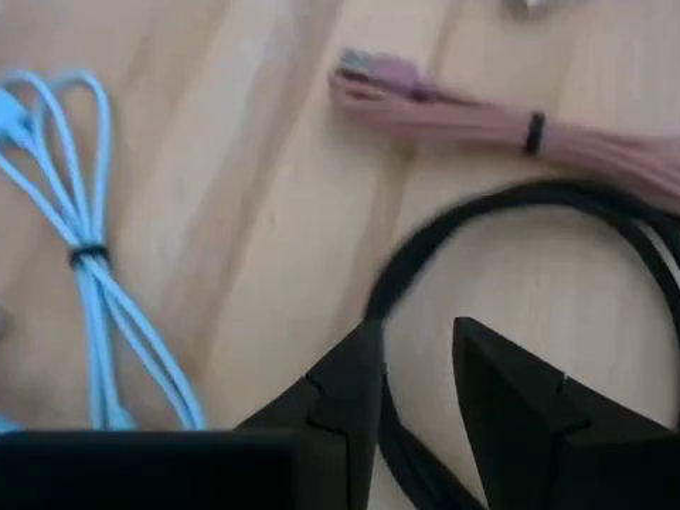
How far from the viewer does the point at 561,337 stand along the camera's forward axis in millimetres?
143

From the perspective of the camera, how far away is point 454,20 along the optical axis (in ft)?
0.594

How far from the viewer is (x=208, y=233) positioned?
165 millimetres

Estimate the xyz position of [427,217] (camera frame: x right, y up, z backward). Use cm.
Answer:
(3.1, 1.3, -15.9)

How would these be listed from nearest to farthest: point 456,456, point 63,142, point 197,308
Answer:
point 456,456, point 197,308, point 63,142

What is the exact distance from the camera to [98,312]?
155mm

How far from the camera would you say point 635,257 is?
14.7 centimetres

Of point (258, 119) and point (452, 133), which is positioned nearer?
point (452, 133)

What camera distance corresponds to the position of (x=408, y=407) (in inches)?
5.58

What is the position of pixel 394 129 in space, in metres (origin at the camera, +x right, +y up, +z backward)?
(0.019, 0.043, -0.156)

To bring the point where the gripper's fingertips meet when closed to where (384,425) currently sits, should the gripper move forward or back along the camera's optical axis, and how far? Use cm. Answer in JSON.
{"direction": "forward", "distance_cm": 3.0}

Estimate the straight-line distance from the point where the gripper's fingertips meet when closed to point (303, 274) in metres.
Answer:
0.059

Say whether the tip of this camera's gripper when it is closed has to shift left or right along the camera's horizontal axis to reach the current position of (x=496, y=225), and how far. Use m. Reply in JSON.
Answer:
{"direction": "right", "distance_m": 0.036}

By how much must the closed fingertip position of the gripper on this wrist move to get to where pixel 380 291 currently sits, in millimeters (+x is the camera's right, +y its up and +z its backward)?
(-5, 7, -41)

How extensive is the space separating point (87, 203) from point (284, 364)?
93 mm

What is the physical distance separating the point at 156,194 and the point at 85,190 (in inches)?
1.07

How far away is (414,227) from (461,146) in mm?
35

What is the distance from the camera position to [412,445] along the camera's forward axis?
13.6cm

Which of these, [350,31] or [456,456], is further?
[350,31]

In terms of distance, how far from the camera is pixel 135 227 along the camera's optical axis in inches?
6.64

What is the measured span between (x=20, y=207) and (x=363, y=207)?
127mm

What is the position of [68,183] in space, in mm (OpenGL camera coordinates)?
(-100, 27, -175)

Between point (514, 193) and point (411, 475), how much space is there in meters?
0.097

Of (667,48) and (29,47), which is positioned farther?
(29,47)

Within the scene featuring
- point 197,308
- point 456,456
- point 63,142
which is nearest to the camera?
point 456,456

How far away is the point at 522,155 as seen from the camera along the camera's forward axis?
0.161 meters

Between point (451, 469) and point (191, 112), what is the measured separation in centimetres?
15.7
